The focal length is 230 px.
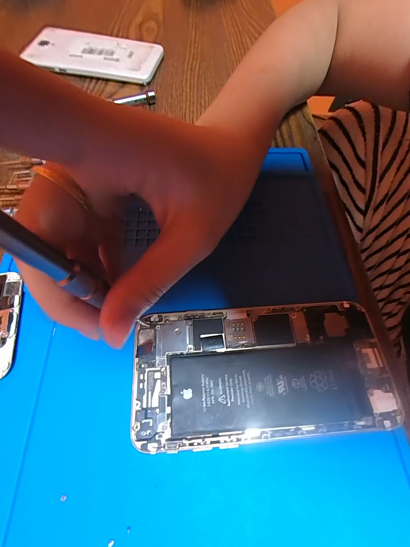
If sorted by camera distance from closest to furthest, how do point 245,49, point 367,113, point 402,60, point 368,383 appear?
point 368,383, point 402,60, point 367,113, point 245,49

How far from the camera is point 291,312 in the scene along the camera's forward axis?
0.453 ft

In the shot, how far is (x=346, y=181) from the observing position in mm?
271

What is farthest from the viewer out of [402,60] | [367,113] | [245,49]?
[245,49]

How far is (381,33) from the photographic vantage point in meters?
0.17

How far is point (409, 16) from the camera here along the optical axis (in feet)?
0.52

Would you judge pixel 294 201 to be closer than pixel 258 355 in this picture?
No

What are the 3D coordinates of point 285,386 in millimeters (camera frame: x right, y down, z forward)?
(42, 59, 121)

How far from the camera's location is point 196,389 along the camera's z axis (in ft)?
0.39

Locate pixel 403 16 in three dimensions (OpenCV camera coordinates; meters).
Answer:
(0.138, -0.179, 0.160)

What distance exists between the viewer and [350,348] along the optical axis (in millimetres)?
130

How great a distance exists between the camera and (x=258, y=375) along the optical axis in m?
0.12

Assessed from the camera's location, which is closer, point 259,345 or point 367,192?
point 259,345

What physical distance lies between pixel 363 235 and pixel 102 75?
35.1 centimetres

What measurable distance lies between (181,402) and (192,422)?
0.01 meters

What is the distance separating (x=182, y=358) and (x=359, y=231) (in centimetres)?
27.8

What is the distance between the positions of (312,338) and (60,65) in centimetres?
35.9

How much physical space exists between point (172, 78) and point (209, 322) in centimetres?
27.5

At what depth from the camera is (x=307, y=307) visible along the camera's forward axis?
0.14 meters

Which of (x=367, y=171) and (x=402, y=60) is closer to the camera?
(x=402, y=60)

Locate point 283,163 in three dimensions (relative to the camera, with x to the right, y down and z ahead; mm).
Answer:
(68, -96, 201)

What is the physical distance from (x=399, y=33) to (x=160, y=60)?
0.23 meters

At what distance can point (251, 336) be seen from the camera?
13.2 centimetres
